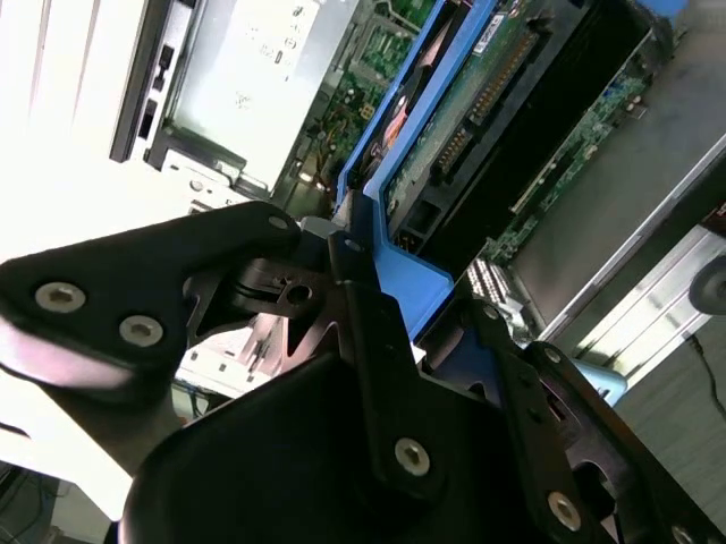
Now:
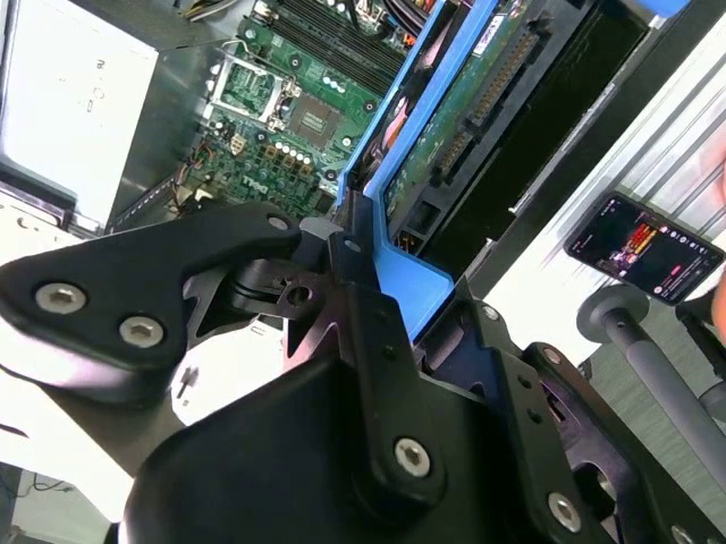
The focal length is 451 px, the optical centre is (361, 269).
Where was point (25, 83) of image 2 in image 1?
[215, 34]
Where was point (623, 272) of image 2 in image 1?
out of view
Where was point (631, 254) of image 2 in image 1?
out of view
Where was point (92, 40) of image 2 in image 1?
out of view
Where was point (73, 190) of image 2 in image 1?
[244, 150]
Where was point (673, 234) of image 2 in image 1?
out of view
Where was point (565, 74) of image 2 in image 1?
moved
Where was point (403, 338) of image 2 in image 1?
on the gripper
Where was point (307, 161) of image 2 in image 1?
hidden
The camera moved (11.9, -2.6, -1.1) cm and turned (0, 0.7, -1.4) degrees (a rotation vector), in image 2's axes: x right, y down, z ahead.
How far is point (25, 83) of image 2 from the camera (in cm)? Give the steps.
Match in image 1: (215, 34)
Lens distortion: small
Corrected for the turn = (215, 34) rotated by (0, -0.7, 1.4) degrees = (215, 29)
Parallax in x = 215 - 25 = 190 px
Pixels from centre = 215 - 361 = -146 px
Depth = (focal length · move right - pixels from centre · move ahead) / parallax = (451 · 11.9 - (-146) · (-1.1)) / 190 = (5366.9 - 160.6) / 190 = 5206.3 / 190 = 27.4 cm
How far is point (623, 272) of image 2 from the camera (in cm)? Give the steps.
Match in image 1: out of view, so can't triangulate
Depth ≈ 49.0 cm
